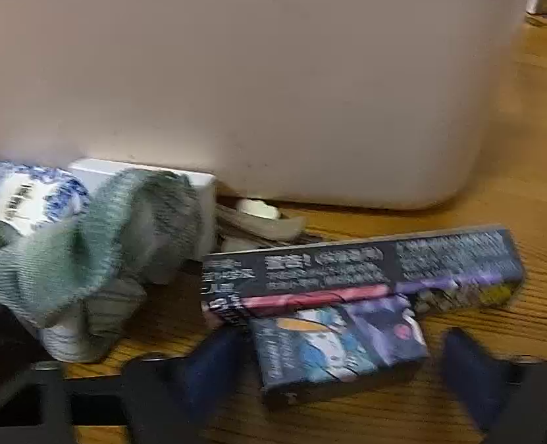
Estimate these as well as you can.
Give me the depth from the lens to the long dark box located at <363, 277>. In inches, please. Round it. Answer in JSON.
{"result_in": 6}
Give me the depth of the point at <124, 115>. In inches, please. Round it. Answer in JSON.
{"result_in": 7}
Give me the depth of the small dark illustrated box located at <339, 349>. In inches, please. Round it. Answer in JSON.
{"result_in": 5}
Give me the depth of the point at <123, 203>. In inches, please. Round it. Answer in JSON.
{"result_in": 5}
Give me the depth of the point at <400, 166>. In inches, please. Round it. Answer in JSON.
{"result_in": 7}
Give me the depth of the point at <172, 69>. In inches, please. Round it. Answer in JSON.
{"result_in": 6}
